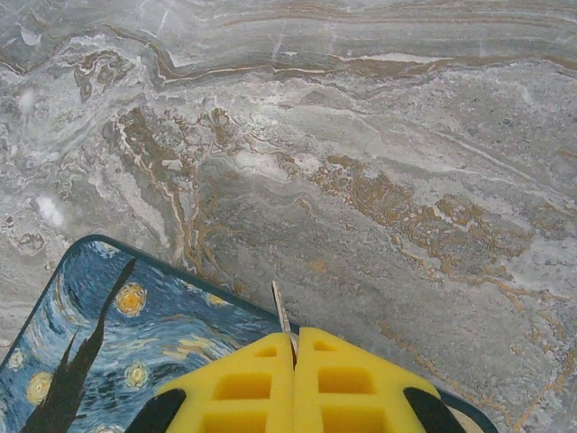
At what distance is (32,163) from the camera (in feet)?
0.875

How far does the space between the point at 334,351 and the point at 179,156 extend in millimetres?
197

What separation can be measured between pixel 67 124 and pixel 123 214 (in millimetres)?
99

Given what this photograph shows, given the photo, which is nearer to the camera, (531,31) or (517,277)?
(517,277)

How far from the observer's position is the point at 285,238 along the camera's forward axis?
20.9cm

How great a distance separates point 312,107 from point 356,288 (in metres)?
0.120

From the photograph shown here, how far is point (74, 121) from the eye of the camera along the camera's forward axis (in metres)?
0.272

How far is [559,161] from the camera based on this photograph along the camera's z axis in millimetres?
190

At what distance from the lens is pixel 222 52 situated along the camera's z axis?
0.861ft

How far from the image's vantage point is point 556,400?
0.523ft

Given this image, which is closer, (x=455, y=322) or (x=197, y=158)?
(x=455, y=322)

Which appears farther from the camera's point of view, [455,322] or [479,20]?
[479,20]

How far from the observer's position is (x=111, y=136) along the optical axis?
26.0 centimetres

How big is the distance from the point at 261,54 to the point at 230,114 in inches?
2.04

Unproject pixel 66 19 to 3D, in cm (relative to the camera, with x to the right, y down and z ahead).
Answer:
(-20.0, -17.5, 31.1)

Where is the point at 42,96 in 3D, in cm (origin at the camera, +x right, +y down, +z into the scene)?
(-20.4, -9.9, 28.7)

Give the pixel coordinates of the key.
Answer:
(281, 314)

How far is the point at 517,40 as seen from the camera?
21.7cm
